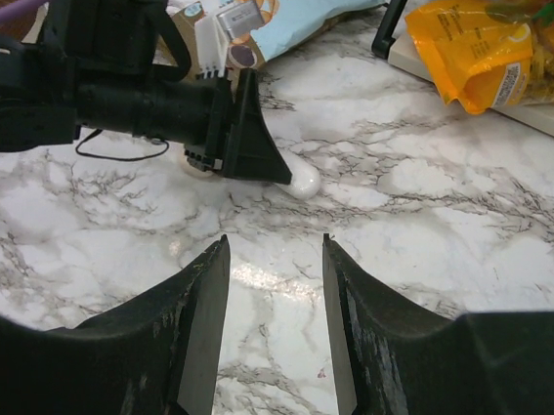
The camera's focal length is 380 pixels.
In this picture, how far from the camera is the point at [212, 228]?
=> 0.435 m from the camera.
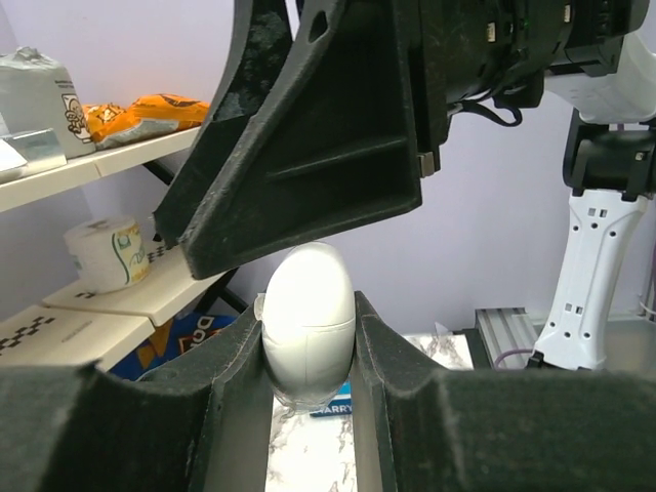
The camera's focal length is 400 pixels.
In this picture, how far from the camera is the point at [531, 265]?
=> 0.741 m from the camera.
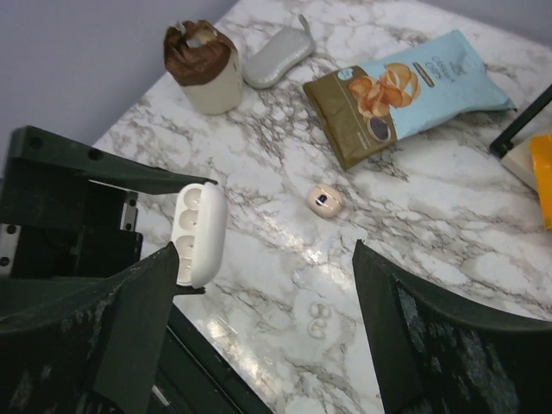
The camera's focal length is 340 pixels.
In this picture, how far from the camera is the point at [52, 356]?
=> 0.067 m from the camera.
